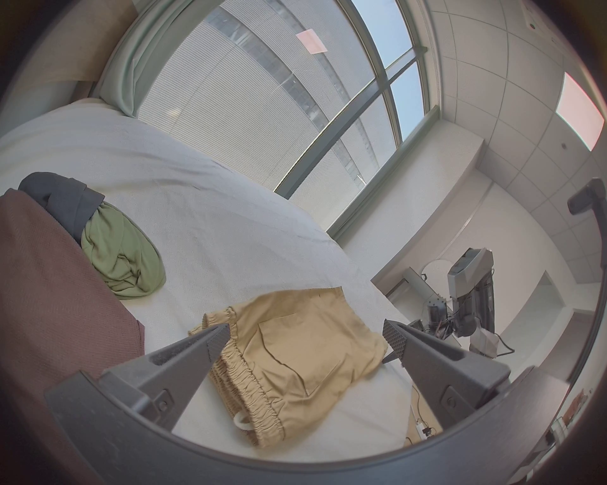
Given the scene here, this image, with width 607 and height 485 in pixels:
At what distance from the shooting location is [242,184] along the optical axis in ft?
2.767

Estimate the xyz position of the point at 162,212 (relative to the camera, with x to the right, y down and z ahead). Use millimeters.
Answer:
(-286, -63, 265)

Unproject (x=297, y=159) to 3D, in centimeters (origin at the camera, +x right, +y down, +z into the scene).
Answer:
(-6.0, -77.9, 143.7)

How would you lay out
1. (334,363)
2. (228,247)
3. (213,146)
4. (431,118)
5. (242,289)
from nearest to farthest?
(334,363) < (242,289) < (228,247) < (213,146) < (431,118)

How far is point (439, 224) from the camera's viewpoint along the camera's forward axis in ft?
6.865

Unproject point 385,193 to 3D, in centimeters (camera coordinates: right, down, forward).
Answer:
(108.7, -64.8, 197.1)

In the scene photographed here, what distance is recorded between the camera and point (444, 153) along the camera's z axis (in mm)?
1589

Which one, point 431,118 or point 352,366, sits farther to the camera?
point 431,118

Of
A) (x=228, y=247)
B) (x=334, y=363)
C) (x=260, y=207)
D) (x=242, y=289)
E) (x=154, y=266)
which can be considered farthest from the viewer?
(x=260, y=207)

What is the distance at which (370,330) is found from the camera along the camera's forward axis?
49.6cm

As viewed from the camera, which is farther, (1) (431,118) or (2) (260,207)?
(1) (431,118)

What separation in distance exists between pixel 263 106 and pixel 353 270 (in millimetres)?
1311

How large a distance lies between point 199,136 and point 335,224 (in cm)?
174.4

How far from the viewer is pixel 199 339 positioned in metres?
0.066

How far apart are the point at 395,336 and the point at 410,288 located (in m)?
2.708

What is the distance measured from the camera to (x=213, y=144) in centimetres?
93.9

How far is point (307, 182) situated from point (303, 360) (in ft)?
5.214

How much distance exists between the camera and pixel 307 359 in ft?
0.680

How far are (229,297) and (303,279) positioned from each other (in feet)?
0.857

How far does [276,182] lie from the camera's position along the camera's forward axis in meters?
1.486

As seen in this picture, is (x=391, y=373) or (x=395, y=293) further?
(x=395, y=293)

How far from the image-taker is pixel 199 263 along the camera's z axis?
10.08 inches

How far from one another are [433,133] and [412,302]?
2529 millimetres
